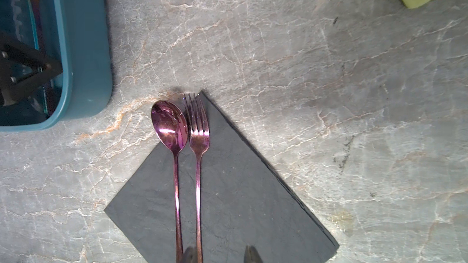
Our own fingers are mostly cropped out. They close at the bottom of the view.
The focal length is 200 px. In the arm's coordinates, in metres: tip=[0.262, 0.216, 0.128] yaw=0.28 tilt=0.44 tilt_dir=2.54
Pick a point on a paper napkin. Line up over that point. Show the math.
Paper napkin: pixel (240, 203)
Going straight down, the gripper lands at: (250, 182)
Gap right in the image ≈ -0.010 m
Gap up in the image ≈ -0.022 m
Image right, in the arm's axes = (cos(yaw), sin(yaw)) = (cos(0.28), sin(0.28)) = (0.961, 0.276)
Image up, in the arm's axes = (-sin(yaw), cos(yaw)) = (-0.276, 0.961)
Move = gap right × image right + gap up × image up = -0.010 × (0.961, 0.276) + (-0.022) × (-0.276, 0.961) = (-0.004, -0.024) m
Target = tip + move = (0.262, 0.216) + (-0.004, -0.024) = (0.258, 0.192) m
Length of the move = √((-0.004)² + (-0.024)²) = 0.024 m
Lined up before moving (within 0.02 m)? 0.024 ≥ 0.02, so no
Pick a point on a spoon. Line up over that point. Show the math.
Spoon: pixel (170, 128)
Going straight down, the gripper lands at: (250, 182)
Gap right in the image ≈ -0.078 m
Gap up in the image ≈ 0.053 m
Image right, in the arm's axes = (cos(yaw), sin(yaw)) = (cos(0.28), sin(0.28)) = (0.961, 0.276)
Image up, in the arm's axes = (-sin(yaw), cos(yaw)) = (-0.276, 0.961)
Move = gap right × image right + gap up × image up = -0.078 × (0.961, 0.276) + 0.053 × (-0.276, 0.961) = (-0.090, 0.029) m
Target = tip + move = (0.262, 0.216) + (-0.090, 0.029) = (0.172, 0.245) m
Length of the move = √((-0.090)² + 0.029²) = 0.095 m
Lined up before moving (within 0.02 m)? 0.095 ≥ 0.02, so no
